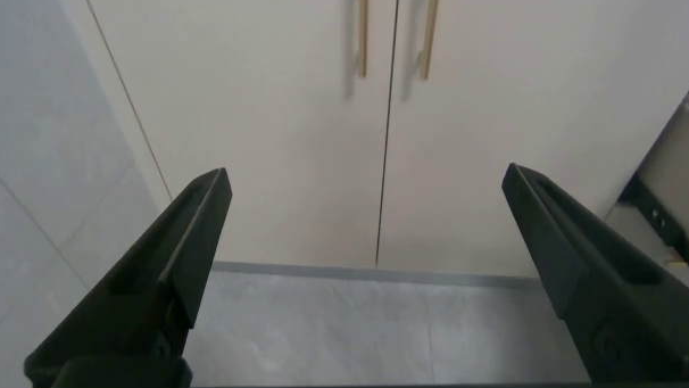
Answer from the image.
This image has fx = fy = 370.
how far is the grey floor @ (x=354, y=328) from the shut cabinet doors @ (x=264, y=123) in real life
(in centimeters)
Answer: Just about 49.0 cm.
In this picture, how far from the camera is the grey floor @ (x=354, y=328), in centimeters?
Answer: Estimated at 80.5 cm.
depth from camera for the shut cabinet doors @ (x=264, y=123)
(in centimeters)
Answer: I'd estimate 55.9 cm.
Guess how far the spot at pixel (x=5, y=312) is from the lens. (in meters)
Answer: 0.424 m, roughly.
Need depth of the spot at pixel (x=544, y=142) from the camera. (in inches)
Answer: Roughly 22.5 in.
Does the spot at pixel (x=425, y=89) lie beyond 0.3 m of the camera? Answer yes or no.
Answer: yes
